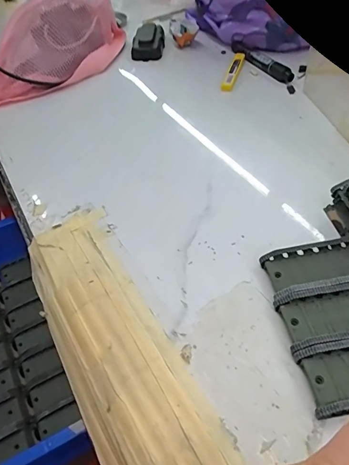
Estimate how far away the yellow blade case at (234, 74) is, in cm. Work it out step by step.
Edges: (242, 53), (224, 91)
True size across the view ≈ 6.4 cm
Size in pixels = √((242 − 224)² + (91 − 53)²) = 42 px
Focal length ≈ 380 px
Distance from the camera = focal length × true size / size in pixels = 380 × 6.4 / 42 = 57.9 cm
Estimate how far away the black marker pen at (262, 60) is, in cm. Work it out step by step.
Edges: (232, 43), (292, 79)
True size across the view ≈ 10.9 cm
Size in pixels = √((292 − 232)² + (79 − 43)²) = 70 px
Distance from the camera = focal length × true size / size in pixels = 380 × 10.9 / 70 = 59.2 cm
